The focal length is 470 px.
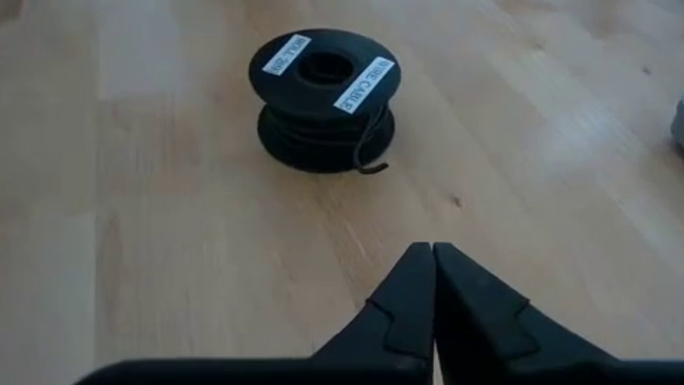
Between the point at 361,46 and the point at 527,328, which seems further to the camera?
the point at 361,46

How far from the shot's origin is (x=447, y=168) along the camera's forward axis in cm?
21.7

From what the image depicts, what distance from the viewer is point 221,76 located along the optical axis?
10.24 inches

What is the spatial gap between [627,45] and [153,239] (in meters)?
0.306

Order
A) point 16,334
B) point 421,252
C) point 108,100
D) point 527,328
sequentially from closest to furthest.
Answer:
point 527,328 → point 421,252 → point 16,334 → point 108,100

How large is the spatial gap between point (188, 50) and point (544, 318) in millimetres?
260

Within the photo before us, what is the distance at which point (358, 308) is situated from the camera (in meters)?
0.170

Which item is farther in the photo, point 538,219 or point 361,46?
point 361,46

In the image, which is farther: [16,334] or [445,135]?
[445,135]

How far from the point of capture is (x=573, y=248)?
7.34 inches

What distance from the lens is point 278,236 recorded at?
19.1cm

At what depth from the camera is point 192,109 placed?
0.242 m

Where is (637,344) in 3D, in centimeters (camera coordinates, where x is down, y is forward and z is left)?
(5.5, 15.9, -10.7)

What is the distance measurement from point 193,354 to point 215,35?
0.197 m

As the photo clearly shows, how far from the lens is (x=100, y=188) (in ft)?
0.681

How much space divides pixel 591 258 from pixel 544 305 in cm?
3.3

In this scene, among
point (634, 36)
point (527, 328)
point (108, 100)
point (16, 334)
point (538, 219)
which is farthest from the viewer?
point (634, 36)

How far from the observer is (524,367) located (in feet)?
0.176

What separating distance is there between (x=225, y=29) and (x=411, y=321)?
26.6 centimetres

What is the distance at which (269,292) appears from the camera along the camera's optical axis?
0.573 feet

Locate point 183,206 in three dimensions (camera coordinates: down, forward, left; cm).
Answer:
(0.6, 20.1, 6.5)

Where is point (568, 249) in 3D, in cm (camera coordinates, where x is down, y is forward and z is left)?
(2.4, 18.6, -9.4)

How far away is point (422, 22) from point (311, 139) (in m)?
0.152
